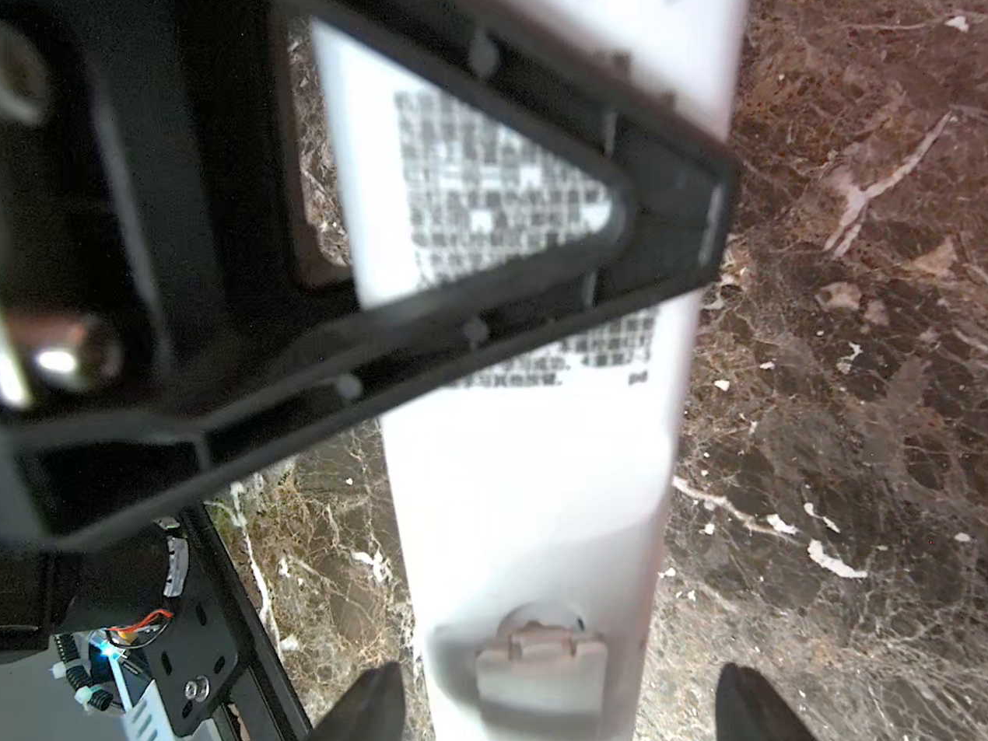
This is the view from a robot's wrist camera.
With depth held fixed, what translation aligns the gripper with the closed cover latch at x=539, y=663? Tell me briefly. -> Move 0.2 centimeters left and 0.2 centimeters up.
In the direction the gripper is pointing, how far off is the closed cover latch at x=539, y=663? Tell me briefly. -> The closed cover latch at x=539, y=663 is 0.5 centimeters ahead.
